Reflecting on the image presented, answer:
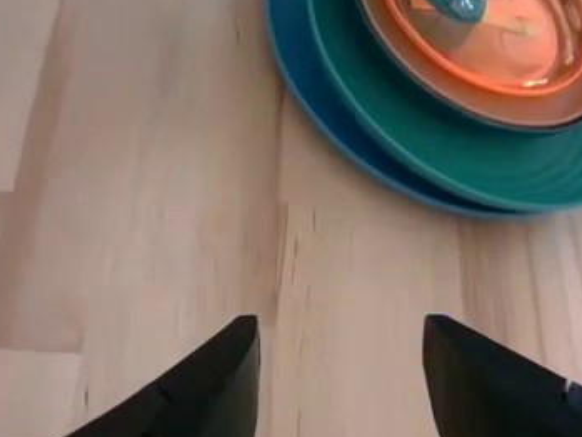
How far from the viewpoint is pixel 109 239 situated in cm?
27.0

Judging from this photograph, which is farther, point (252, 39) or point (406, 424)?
point (252, 39)

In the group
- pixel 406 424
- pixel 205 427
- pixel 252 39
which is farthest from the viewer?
pixel 252 39

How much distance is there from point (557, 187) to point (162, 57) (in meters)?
0.251

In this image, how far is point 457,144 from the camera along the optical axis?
1.088 feet

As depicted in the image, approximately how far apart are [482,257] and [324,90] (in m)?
0.138

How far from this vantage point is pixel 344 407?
0.874 feet

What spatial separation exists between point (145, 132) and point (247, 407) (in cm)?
23.7

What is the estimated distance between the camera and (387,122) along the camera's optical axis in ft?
1.014

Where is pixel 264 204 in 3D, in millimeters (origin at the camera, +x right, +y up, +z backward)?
(-15, 8, -299)

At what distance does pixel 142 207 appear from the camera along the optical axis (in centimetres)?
28.0

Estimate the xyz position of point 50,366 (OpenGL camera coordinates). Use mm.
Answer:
(-108, -67, -240)

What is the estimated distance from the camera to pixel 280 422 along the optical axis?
0.256 meters

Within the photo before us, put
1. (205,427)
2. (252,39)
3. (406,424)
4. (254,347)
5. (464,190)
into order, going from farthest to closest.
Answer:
(252,39)
(464,190)
(406,424)
(254,347)
(205,427)

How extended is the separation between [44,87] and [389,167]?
19.5cm

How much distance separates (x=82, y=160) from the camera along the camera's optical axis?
283 millimetres

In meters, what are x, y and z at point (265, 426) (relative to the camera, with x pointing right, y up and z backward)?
(-0.012, -0.099, -0.253)

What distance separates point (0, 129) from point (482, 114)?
0.859 feet

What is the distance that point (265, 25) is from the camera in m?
0.323

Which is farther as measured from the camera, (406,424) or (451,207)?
(451,207)

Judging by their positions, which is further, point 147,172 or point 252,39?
point 252,39

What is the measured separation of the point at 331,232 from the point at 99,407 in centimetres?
14.8

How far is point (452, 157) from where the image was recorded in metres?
0.325
